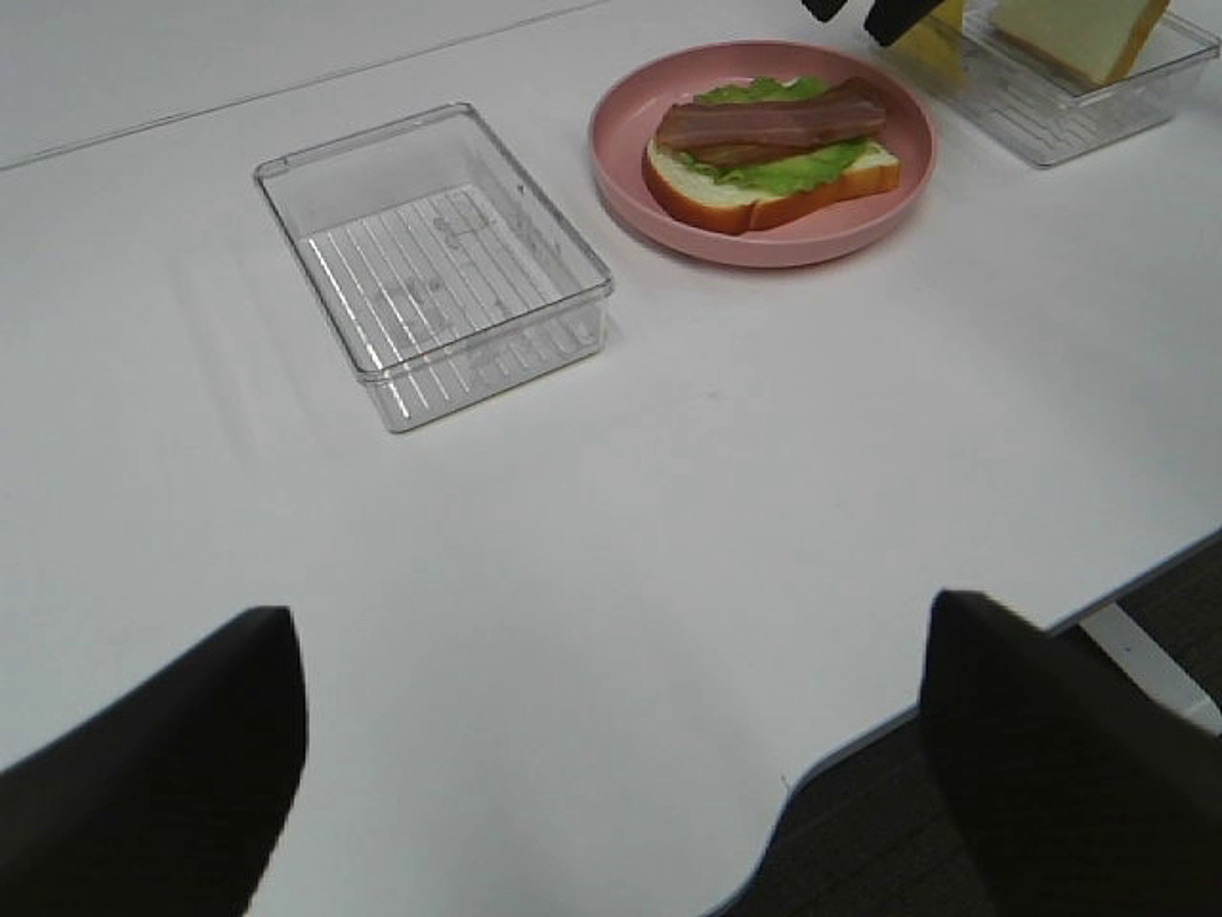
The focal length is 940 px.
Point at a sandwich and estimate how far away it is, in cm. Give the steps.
Pixel: (749, 157)
Opposite edges: (645, 183), (885, 119)
Size in pixels = √((885 − 645)² + (183 − 119)²) = 248 px
Actual size ≈ 14.7 cm
Distance from the camera = focal length × actual size / size in pixels = 940 × 14.7 / 248 = 55.7 cm
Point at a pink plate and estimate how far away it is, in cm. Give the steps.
Pixel: (625, 119)
Opposite edges: (592, 153), (934, 153)
Size in pixels = 934 − 592 = 342 px
Actual size ≈ 20.4 cm
Distance from the camera = focal length × actual size / size in pixels = 940 × 20.4 / 342 = 56.1 cm
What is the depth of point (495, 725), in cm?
36.8
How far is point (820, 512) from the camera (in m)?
0.428
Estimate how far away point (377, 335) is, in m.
0.511
